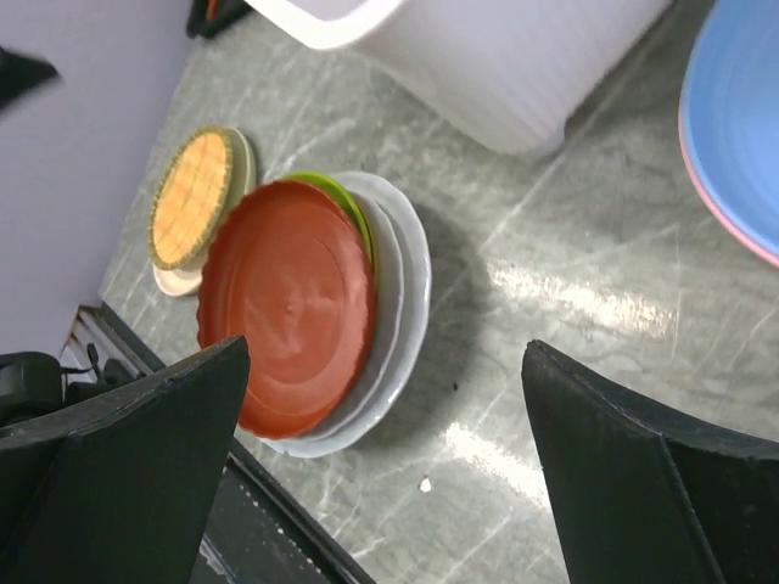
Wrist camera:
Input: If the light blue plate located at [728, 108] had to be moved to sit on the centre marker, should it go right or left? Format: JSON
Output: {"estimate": "left"}
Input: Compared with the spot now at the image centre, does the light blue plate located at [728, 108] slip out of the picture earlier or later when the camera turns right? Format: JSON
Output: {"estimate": "later"}
